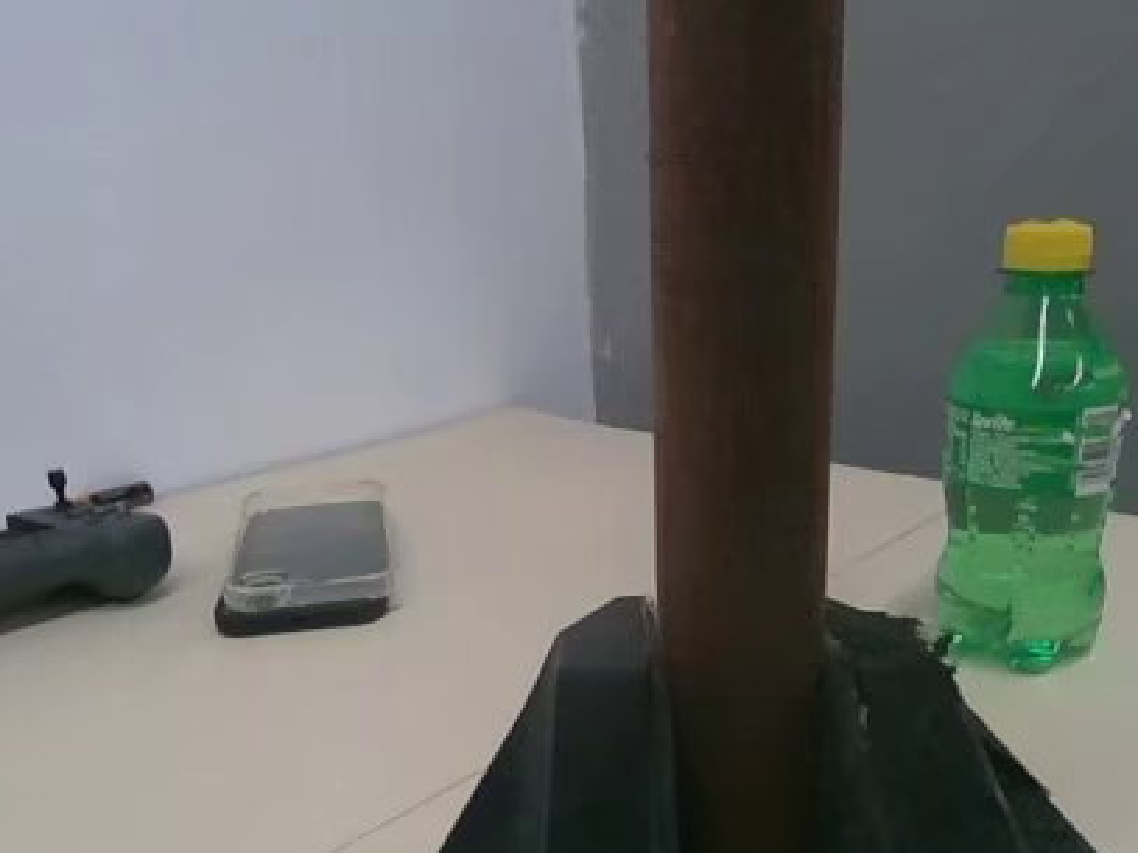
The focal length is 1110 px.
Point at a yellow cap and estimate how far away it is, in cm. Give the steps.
Location: (1038, 247)
Endpoints: (1005, 246), (1094, 246)
Span in pixels = 1094 - 1005 = 89 px
Physical span ~ 2.9 cm
Depth = focal length * physical span / span in pixels = 1110 * 2.9 / 89 = 36.2 cm
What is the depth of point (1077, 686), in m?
0.396
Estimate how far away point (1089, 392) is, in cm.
37.0
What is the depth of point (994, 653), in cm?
41.1
